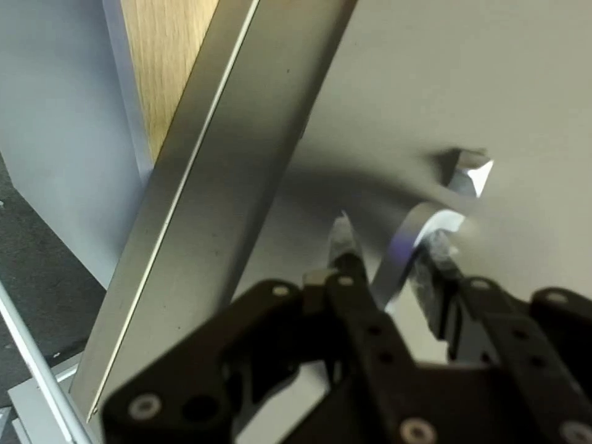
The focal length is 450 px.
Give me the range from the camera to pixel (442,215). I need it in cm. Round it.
Approximately 17 centimeters.
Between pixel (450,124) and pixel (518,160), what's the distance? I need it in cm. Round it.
It's about 3 centimeters.
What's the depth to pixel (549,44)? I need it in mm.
Looks like 171 millimeters.
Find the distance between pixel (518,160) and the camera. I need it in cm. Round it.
About 18 centimeters.
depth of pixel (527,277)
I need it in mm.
I'd say 177 millimeters.
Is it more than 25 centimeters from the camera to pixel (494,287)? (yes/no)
no
